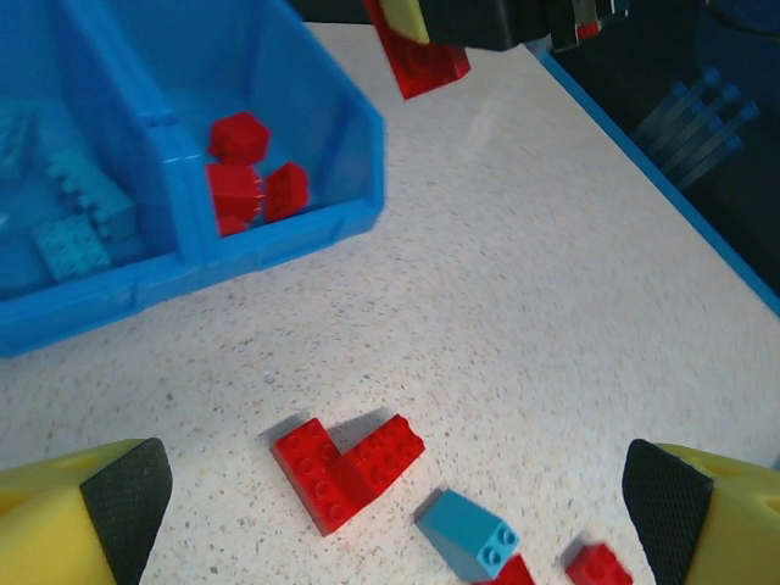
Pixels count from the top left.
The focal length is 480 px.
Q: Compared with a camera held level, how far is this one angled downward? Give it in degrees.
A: 50°.
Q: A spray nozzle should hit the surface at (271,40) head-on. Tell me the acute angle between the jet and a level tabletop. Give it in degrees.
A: 1°.
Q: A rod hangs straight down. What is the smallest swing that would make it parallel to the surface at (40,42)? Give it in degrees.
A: 0°.
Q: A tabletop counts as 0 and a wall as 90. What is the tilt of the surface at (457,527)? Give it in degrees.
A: 43°.
